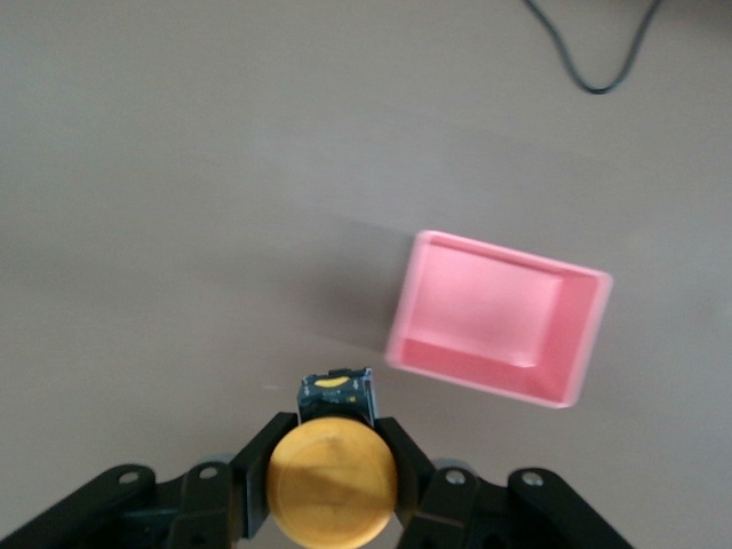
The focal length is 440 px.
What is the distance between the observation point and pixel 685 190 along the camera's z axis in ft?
1.247

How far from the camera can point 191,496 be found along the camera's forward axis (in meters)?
0.103

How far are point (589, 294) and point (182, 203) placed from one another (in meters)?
0.359

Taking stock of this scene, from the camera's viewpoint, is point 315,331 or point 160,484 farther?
point 315,331

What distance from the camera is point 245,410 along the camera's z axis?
420 millimetres

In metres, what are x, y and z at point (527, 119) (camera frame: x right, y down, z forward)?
(0.137, -0.135, 0.380)

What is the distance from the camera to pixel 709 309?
1.280 feet

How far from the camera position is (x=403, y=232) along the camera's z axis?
0.395m

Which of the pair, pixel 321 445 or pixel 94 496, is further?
pixel 321 445

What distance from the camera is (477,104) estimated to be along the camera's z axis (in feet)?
1.248

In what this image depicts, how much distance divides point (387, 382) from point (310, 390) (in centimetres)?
25.9

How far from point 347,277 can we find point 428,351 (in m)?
0.098

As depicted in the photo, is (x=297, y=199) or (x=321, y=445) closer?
(x=321, y=445)

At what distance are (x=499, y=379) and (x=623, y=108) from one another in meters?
0.254

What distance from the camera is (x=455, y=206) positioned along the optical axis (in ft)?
1.281

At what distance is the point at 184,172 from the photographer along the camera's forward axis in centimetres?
39.8

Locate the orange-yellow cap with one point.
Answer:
(332, 480)

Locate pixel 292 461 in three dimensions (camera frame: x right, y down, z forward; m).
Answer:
(-0.022, 0.053, 0.125)

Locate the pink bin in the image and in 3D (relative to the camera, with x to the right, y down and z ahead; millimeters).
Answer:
(496, 333), at (116, 52, 401)
